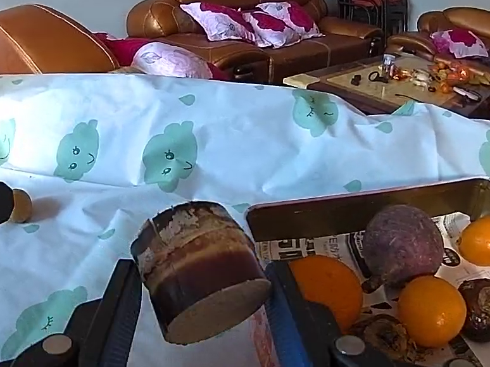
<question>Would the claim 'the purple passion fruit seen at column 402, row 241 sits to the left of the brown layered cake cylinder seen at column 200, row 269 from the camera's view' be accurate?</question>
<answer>no</answer>
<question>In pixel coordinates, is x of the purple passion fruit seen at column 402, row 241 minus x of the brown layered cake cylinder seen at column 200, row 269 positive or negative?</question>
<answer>positive</answer>
